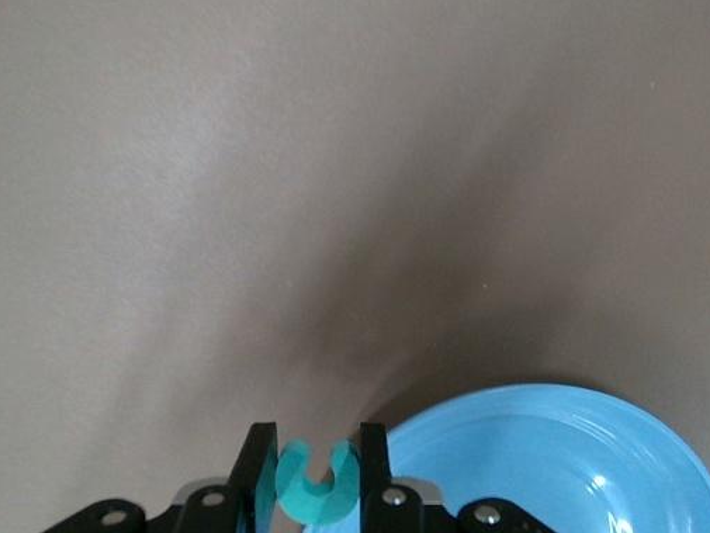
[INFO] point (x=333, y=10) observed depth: 8.2 inches
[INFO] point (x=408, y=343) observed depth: 9.1 inches
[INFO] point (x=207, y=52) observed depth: 8.1 inches
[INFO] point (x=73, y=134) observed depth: 8.0 inches
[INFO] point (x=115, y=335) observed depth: 8.5 inches
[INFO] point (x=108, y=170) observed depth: 8.2 inches
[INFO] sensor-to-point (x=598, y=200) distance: 9.2 inches
